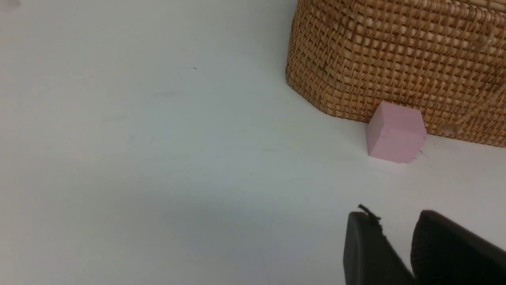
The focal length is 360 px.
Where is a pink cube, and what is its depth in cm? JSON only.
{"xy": [395, 132], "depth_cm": 28.8}
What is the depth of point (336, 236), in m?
0.24
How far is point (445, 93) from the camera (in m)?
0.31
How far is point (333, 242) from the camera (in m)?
0.24
